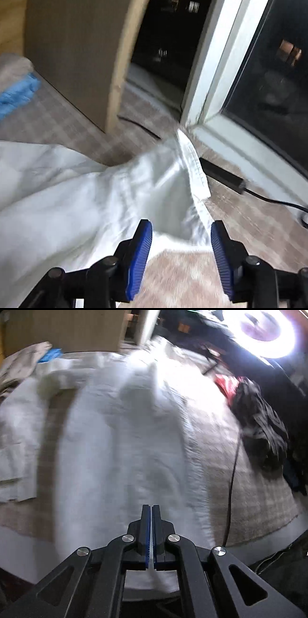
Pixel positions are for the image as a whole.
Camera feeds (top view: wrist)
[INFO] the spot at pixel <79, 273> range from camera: 2.8in
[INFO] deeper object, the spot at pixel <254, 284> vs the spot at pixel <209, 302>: The spot at pixel <209, 302>
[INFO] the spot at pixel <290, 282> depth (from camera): 2.0in
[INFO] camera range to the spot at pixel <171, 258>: 6.7in
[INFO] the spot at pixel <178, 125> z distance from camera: 11.8in
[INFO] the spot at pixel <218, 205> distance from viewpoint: 8.4in
